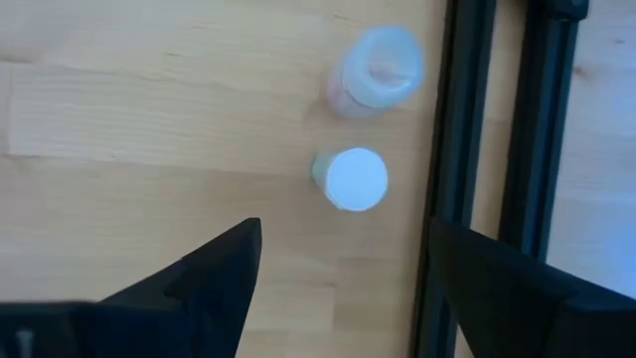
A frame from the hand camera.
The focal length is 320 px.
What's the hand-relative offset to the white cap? 0.5cm to the right, 0.9cm up, 2.7cm forward.
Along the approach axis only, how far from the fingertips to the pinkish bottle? Approx. 4.2cm.
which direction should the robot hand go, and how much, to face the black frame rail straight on 7.2cm to the right, 0.6cm up.
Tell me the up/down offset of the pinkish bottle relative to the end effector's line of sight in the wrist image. 5.0cm up.
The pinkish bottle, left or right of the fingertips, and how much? 1.3cm to the right.
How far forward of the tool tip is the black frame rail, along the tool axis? Approx. 8.2cm.
